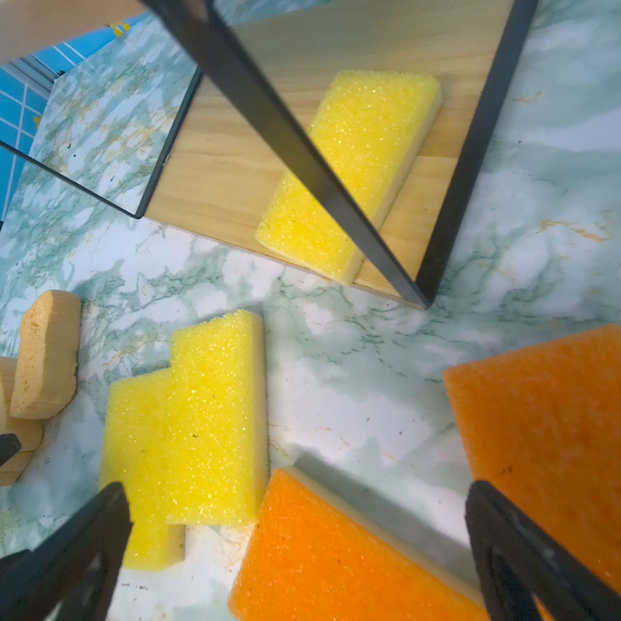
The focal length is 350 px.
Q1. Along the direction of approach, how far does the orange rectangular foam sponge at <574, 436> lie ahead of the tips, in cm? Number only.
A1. 2.9

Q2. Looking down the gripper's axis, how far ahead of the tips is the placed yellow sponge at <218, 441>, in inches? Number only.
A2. 3.5

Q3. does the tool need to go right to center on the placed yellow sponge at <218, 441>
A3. no

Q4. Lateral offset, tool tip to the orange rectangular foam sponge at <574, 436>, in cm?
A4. 10.2 to the right

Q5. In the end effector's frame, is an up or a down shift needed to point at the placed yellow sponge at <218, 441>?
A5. down

